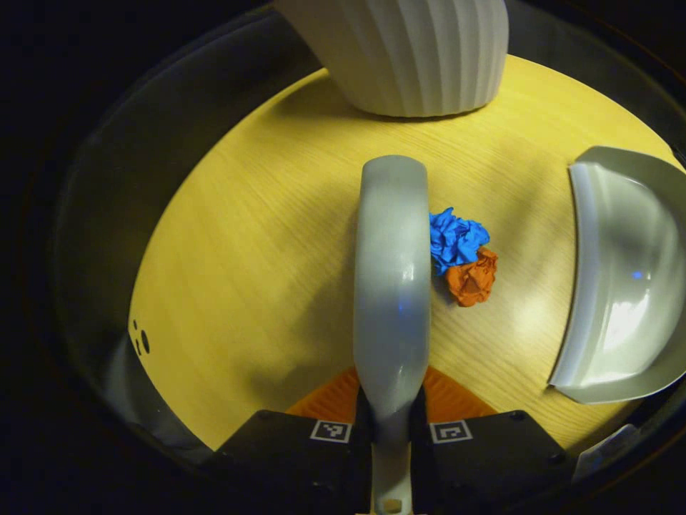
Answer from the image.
Query: Which is closer: the desktop at (252, 250), the blue paper ball at (456, 239)?
A) the blue paper ball
B) the desktop
Result: A
Query: Tell me the distance from the viewpoint to the spot at pixel (406, 405).
A) 218 millimeters
B) 139 millimeters
C) 89 millimeters
D) 341 millimeters
Result: C
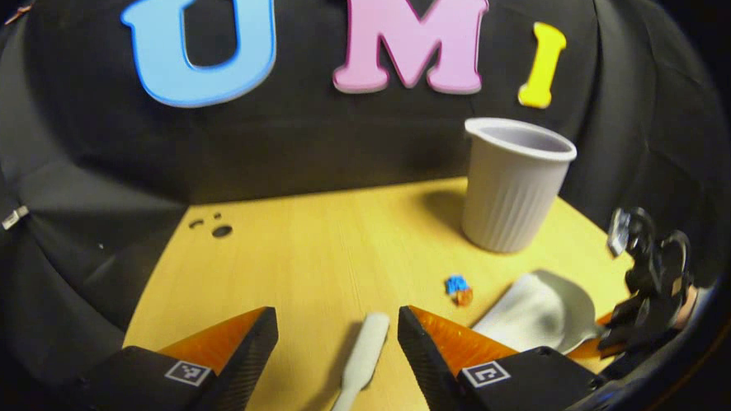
Query: Which is closer: the spot at pixel (535, 245), the spot at pixel (453, 77)?
A) the spot at pixel (453, 77)
B) the spot at pixel (535, 245)
Result: A
Query: Tell me the distance from the viewpoint to the spot at pixel (460, 107).
A) 1119 millimeters
B) 448 millimeters
C) 708 millimeters
D) 1770 millimeters
Result: B
